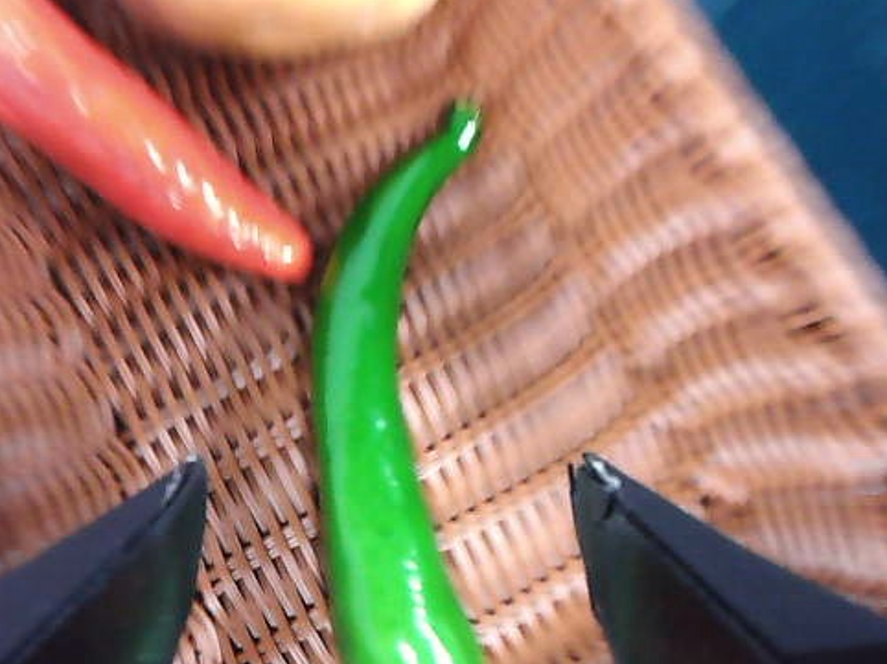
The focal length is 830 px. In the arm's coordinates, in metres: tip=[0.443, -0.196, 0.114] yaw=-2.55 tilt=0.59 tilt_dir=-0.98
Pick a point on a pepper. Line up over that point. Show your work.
Pepper: pixel (383, 508)
Going straight down, the gripper lands at: (394, 494)
Offset right in the image ≈ -0.002 m
Offset up in the image ≈ -0.003 m
Image right, in the arm's axes = (cos(yaw), sin(yaw)) = (cos(-2.55), sin(-2.55)) = (-0.830, -0.558)
Image up, in the arm's axes = (-sin(yaw), cos(yaw)) = (0.558, -0.830)
Move = offset right * image right + offset up * image up = -0.002 * (-0.830, -0.558) + (-0.003) * (0.558, -0.830) = (0.000, 0.004) m
New position = tip + move = (0.443, -0.196) + (0.000, 0.004) = (0.443, -0.192) m
Distance to move = sqrt(0.000^2 + 0.004^2) = 0.004 m
Already lined up (within 0.02 m)? 0.004 < 0.02, so yes
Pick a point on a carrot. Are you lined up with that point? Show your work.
Carrot: pixel (69, 78)
Going straight down, the gripper lands at: (394, 494)
Offset right in the image ≈ -0.076 m
Offset up in the image ≈ 0.098 m
Image right, in the arm's axes = (cos(yaw), sin(yaw)) = (cos(-2.55), sin(-2.55)) = (-0.830, -0.558)
Image up, in the arm's axes = (-sin(yaw), cos(yaw)) = (0.558, -0.830)
Move = offset right * image right + offset up * image up = -0.076 * (-0.830, -0.558) + 0.098 * (0.558, -0.830) = (0.118, -0.039) m
New position = tip + move = (0.443, -0.196) + (0.118, -0.039) = (0.561, -0.235) m
Distance to move = sqrt(0.118^2 + (-0.039)^2) = 0.124 m
Lined up (within 0.02 m)? 0.124 >= 0.02, so no
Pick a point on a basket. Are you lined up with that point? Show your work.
Basket: pixel (656, 427)
Going straight down, the gripper lands at: (394, 494)
Offset right in the image ≈ 0.073 m
Offset up in the image ≈ 0.019 m
Image right, in the arm's axes = (cos(yaw), sin(yaw)) = (cos(-2.55), sin(-2.55)) = (-0.830, -0.558)
Image up, in the arm's axes = (-sin(yaw), cos(yaw)) = (0.558, -0.830)
Move = offset right * image right + offset up * image up = 0.073 * (-0.830, -0.558) + 0.019 * (0.558, -0.830) = (-0.050, -0.057) m
New position = tip + move = (0.443, -0.196) + (-0.050, -0.057) = (0.393, -0.253) m
Distance to move = sqrt((-0.050)^2 + (-0.057)^2) = 0.076 m
Lined up (within 0.02 m)? 0.076 >= 0.02, so no
